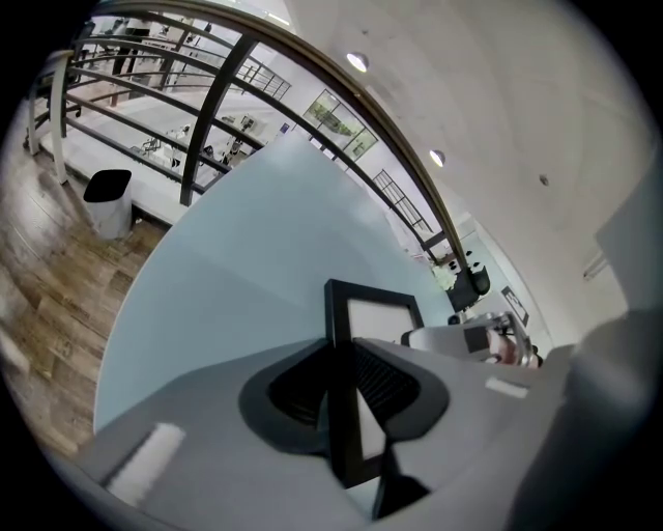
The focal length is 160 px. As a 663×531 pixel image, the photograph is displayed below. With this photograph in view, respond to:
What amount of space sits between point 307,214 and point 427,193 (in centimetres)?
74.2

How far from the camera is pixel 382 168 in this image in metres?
5.385

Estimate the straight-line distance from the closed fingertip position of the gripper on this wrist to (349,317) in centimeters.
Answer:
1.7

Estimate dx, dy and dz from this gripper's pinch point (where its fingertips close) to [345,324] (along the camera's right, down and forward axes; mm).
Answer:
(2, -3, 10)

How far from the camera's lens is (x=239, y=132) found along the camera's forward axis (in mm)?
441

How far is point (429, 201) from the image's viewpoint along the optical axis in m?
0.706

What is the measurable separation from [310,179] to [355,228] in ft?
0.383

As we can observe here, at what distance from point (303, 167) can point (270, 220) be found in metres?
0.181

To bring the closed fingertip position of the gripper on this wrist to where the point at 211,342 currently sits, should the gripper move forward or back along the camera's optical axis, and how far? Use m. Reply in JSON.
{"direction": "back", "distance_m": 0.047}

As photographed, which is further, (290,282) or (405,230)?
(405,230)

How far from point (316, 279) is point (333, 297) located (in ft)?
0.072

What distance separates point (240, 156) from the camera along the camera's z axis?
4.159m

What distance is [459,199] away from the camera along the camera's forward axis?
3.247 metres

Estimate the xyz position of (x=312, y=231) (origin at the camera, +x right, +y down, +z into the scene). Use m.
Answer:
(-0.023, -0.034, 0.174)

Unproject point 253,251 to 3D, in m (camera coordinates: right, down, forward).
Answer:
(-0.060, -0.007, 0.109)

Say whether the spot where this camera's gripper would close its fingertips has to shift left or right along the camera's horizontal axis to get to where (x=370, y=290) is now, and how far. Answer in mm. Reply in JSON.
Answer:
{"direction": "right", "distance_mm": 28}

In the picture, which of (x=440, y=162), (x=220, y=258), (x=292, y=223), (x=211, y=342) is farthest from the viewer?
(x=440, y=162)

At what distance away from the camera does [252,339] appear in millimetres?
79

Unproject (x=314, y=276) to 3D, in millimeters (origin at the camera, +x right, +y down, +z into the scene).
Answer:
(-17, 14, 140)

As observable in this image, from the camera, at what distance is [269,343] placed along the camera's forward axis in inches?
3.32

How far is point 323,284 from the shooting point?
0.463 ft

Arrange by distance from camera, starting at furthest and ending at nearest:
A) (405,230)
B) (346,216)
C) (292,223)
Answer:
(405,230)
(346,216)
(292,223)

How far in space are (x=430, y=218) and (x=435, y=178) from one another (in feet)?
4.478

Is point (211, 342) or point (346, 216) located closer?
point (211, 342)

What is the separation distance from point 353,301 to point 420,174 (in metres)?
0.722

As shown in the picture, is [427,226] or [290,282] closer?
[290,282]

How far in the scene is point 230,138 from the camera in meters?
3.179
